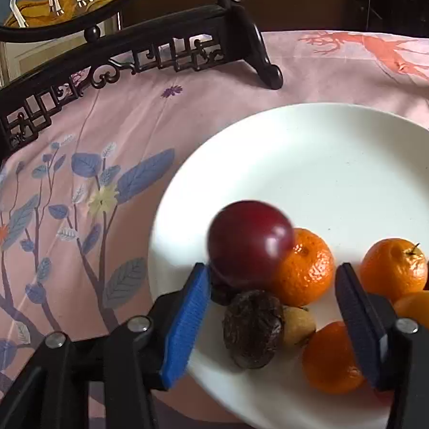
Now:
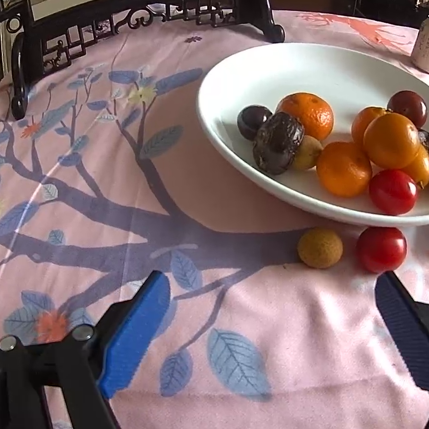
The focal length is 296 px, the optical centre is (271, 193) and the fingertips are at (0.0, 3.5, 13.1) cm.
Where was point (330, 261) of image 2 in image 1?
out of view
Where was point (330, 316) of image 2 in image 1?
out of view
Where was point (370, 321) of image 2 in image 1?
out of view
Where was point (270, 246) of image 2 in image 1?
out of view
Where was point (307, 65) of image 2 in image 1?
[309, 139]
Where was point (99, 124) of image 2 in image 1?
[61, 243]
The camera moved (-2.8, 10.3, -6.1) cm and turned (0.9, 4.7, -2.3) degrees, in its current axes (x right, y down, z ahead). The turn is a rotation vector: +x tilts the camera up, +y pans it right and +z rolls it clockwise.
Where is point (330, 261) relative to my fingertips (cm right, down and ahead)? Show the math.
Same point in image 1: out of view, so can't triangulate
Estimated depth ≈ 16.3 cm
Right of the camera ≈ 3.4 cm
Down from the camera ≈ 3.9 cm
Offset = (right, down, depth) - fingertips = (3.4, 3.9, 16.3) - (0.0, 3.5, 13.1) = (3.4, 0.4, 3.2) cm
Would the fingertips close on that exact spot? no
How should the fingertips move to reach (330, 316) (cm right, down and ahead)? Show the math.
Same point in image 1: out of view, so can't triangulate
Estimated depth ≈ 15.4 cm
Right of the camera ≈ 3.3 cm
Down from the camera ≈ 6.9 cm
Offset = (right, down, depth) - fingertips = (3.3, 6.9, 15.4) - (0.0, 3.5, 13.1) = (3.3, 3.4, 2.3) cm
Would the fingertips close on that exact spot? no
